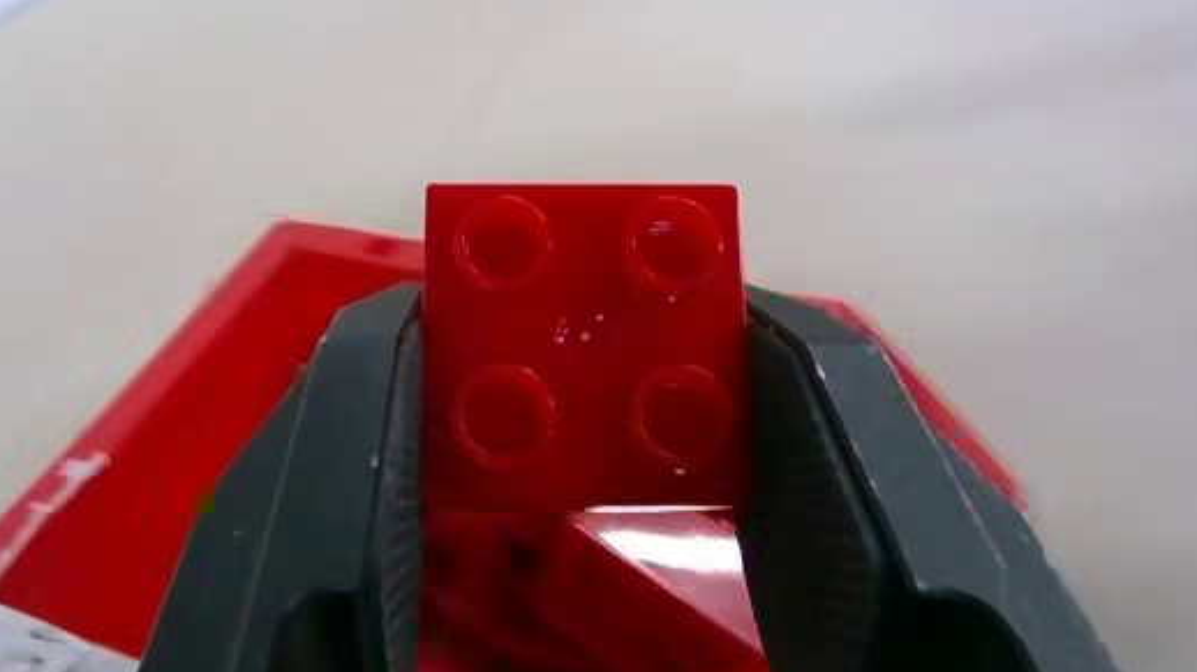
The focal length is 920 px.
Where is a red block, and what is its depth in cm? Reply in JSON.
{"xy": [585, 312], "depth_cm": 8.7}
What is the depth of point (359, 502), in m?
0.063
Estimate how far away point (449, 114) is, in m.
0.435
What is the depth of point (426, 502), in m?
0.084
